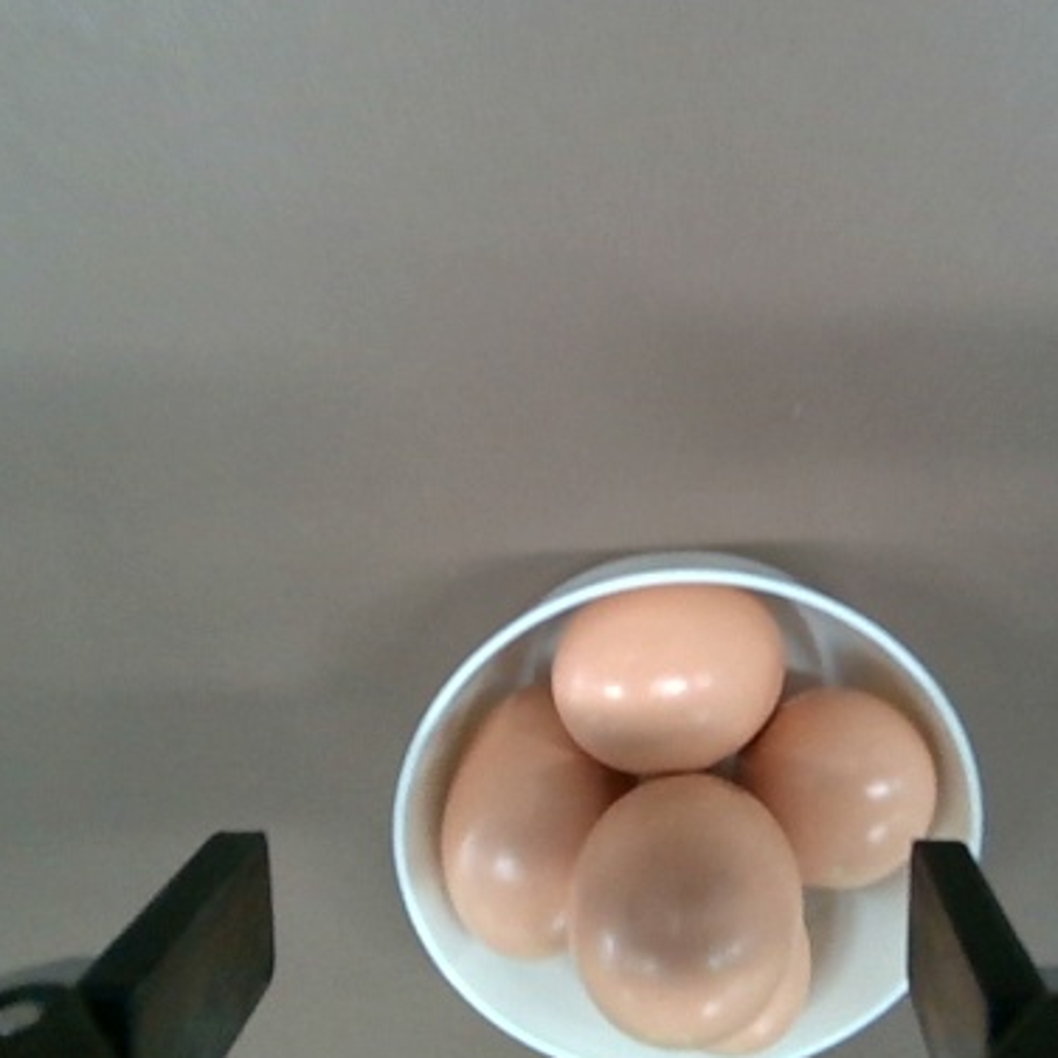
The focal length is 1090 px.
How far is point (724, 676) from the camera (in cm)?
21.2
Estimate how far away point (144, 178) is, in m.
0.227
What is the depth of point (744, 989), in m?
0.198
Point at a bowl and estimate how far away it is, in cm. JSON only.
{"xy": [536, 1003], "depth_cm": 23.4}
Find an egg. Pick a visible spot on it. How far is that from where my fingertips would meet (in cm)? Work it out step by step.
Where the fingertips would meet: at (599, 862), depth ≈ 16.4 cm
Egg: at (668, 673), depth ≈ 21.0 cm
Forward = object depth - fingertip depth = 21.0 - 16.4 = 4.6 cm
Right of the fingertips ≈ 1.0 cm
Down from the fingertips ≈ -2.0 cm
Straight-line distance = sqrt(forward^2 + right^2 + down^2) = sqrt(4.6^2 + 1.0^2 + (-2.0)^2) = 5.1 cm
